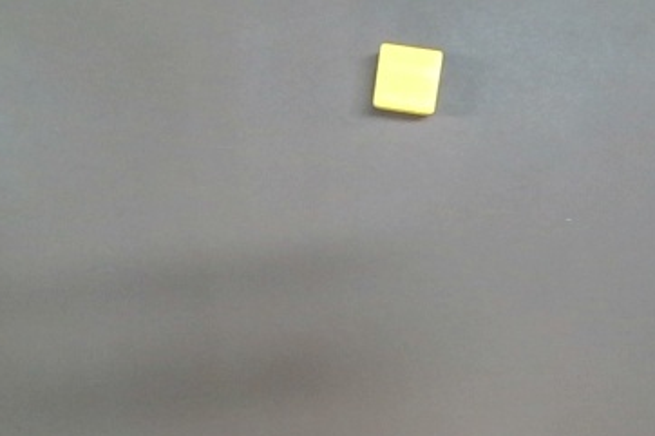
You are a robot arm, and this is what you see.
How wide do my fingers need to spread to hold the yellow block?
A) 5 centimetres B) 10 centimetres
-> A) 5 centimetres
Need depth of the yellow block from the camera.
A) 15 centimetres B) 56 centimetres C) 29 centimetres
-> B) 56 centimetres
